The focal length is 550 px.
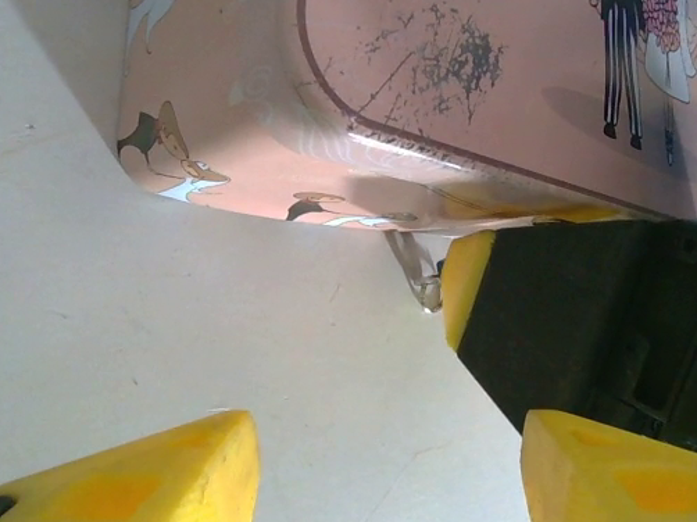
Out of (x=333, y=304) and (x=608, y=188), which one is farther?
(x=333, y=304)

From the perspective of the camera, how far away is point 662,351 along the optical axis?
0.108 m

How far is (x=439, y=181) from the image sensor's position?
109 millimetres

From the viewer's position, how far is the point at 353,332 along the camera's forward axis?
190mm

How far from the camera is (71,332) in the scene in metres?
0.136

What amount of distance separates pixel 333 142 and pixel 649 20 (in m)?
0.126

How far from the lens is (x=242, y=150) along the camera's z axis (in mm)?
98

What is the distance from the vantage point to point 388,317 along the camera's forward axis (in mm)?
200

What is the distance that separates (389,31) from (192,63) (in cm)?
4.2

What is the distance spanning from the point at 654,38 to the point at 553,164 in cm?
8.0

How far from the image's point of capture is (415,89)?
0.091m

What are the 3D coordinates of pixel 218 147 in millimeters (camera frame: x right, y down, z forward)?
(-24, -21, 101)

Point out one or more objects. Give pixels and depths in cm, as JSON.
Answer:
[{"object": "padlock", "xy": [415, 267], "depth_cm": 20.8}, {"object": "pink tin", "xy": [492, 28], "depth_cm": 10.4}]

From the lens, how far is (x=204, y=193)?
140 mm

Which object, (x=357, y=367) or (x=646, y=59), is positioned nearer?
(x=646, y=59)

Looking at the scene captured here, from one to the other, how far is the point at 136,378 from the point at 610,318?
0.116 metres

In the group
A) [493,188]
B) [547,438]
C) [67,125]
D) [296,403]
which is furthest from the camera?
[296,403]

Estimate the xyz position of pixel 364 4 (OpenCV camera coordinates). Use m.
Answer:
(0.003, -0.041, 0.085)
